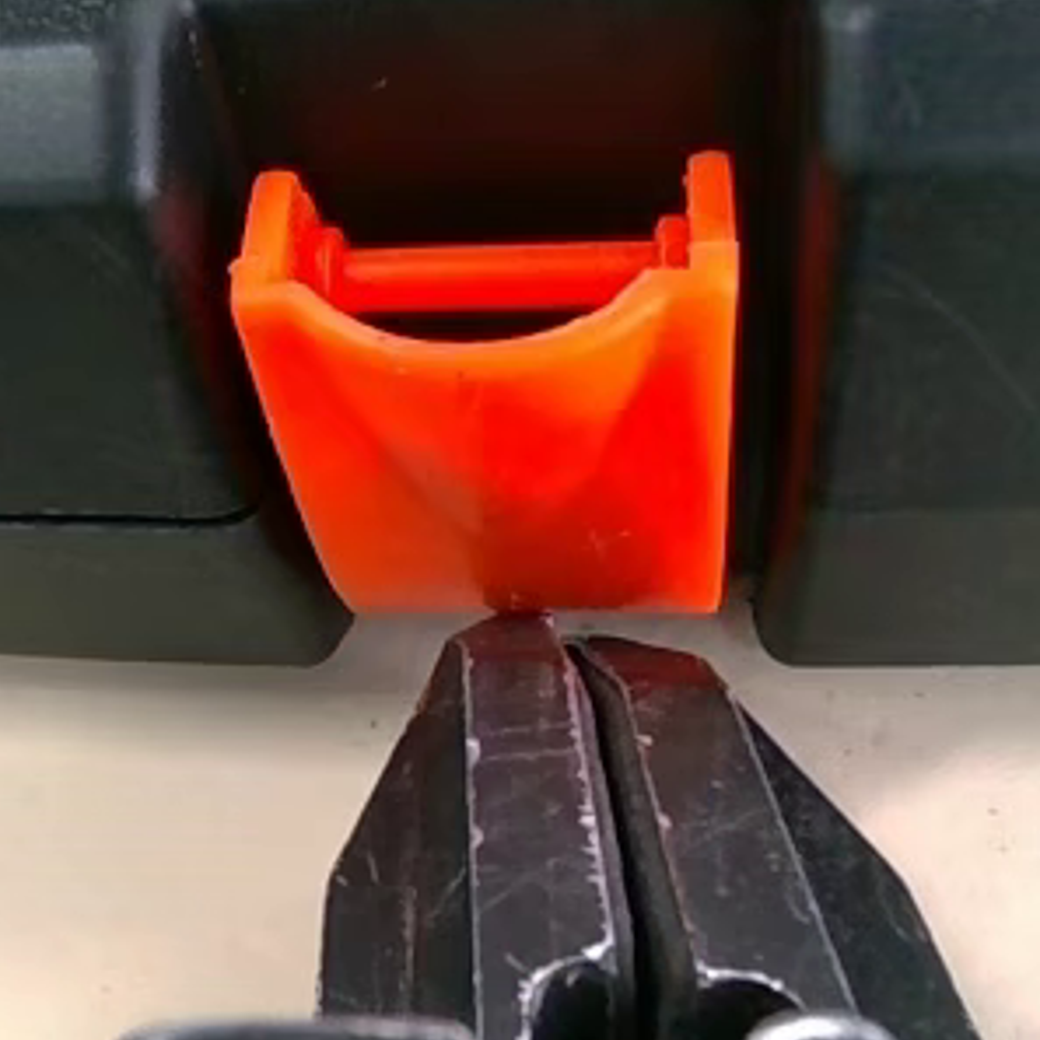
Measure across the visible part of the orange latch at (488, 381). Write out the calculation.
Physical size: about 2.6 cm
Edge pixels: (253, 381), (733, 381)
Size in pixels = 733 - 253 = 480 px
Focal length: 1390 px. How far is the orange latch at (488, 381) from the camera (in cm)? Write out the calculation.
Depth = focal length * physical size / size in pixels = 1390 * 2.6 / 480 = 7.5 cm
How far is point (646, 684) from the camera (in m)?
0.086
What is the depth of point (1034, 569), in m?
0.088
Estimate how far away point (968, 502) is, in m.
0.081
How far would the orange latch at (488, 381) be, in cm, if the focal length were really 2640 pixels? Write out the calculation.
Depth = focal length * physical size / size in pixels = 2640 * 2.6 / 480 = 14.3 cm
